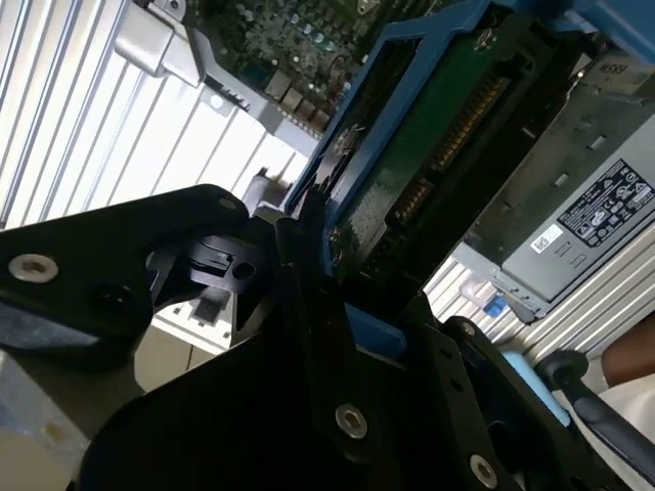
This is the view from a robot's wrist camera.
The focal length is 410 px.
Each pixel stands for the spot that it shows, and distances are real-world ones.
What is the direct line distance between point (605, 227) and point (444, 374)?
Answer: about 33.1 cm
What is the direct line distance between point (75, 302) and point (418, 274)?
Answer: about 8.0 cm
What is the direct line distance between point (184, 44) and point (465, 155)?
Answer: about 24.6 cm
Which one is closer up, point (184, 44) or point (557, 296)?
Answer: point (184, 44)
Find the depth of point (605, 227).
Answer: about 34.0 cm
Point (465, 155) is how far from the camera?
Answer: about 10.1 cm
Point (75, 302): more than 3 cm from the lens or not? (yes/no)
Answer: yes
